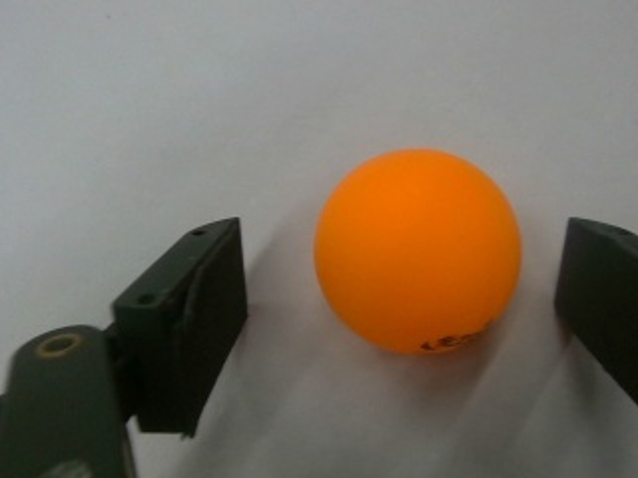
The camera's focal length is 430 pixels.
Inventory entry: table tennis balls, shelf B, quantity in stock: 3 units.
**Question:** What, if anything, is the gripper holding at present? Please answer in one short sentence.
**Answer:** The gripper is not holding anything.

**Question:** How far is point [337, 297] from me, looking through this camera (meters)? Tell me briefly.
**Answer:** It's 0.081 m away.

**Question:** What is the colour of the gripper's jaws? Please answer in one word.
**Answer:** Black

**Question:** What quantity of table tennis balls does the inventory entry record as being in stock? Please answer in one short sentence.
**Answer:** The inventory entry records 3 units in stock.

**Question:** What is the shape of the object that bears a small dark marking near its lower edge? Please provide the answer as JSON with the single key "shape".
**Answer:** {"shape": "sphere"}

